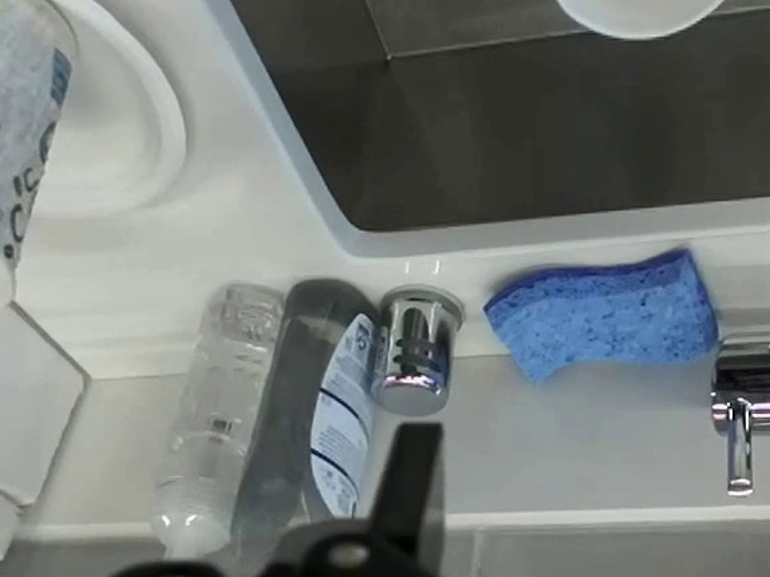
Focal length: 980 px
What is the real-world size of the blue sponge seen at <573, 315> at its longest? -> About 10.8 cm.
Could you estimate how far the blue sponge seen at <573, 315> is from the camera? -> About 50.4 cm.
